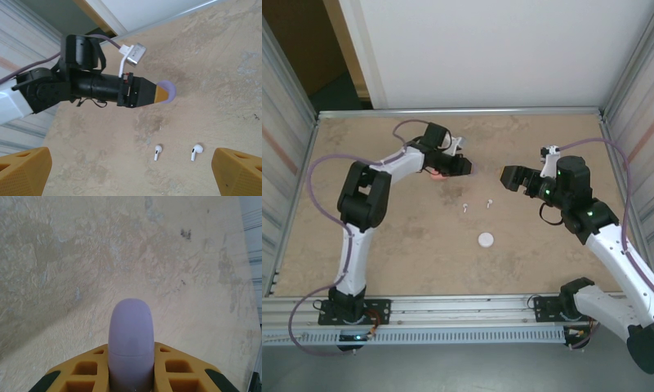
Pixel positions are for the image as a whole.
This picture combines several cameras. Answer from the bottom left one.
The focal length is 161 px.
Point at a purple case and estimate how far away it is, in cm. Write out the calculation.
Position in the image: (131, 326)
Opposite edges: (108, 345), (154, 345)
Span in pixels = 154 - 108 = 46 px
Actual span: about 1.9 cm
Distance from the camera = focal length * actual span / span in pixels = 161 * 1.9 / 46 = 6.6 cm
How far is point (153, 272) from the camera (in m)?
0.187
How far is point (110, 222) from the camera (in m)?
0.150
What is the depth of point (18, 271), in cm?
10.2
